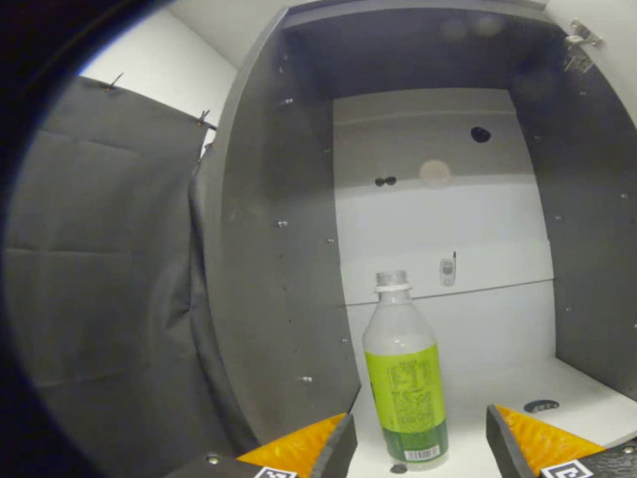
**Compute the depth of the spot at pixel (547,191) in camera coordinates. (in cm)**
Its depth is about 33.0 cm.

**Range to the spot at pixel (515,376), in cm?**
Around 30.0 cm.

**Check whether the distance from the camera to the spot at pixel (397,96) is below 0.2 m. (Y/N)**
N

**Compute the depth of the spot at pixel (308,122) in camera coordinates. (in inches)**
Its depth is about 14.0 in.

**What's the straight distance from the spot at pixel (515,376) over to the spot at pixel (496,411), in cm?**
Close to 32.6 cm.

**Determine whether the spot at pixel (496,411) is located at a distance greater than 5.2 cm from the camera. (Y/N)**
Y

